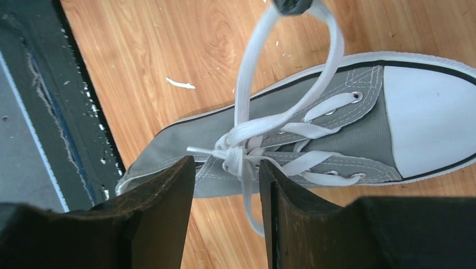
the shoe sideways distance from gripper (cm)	right 8.3
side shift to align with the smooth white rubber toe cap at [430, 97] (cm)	right 11.4
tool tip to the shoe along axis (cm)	1.6
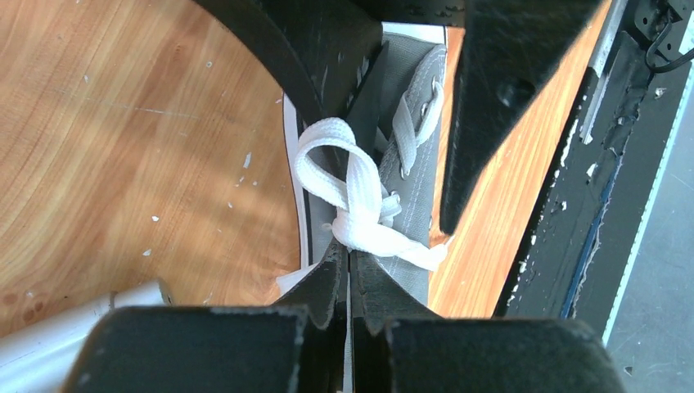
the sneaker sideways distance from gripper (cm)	right 1.1
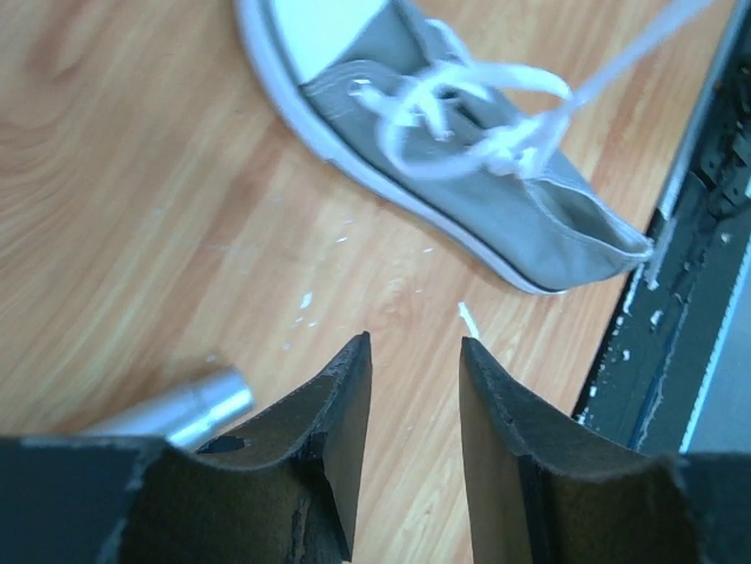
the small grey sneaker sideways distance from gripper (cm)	left 0.8
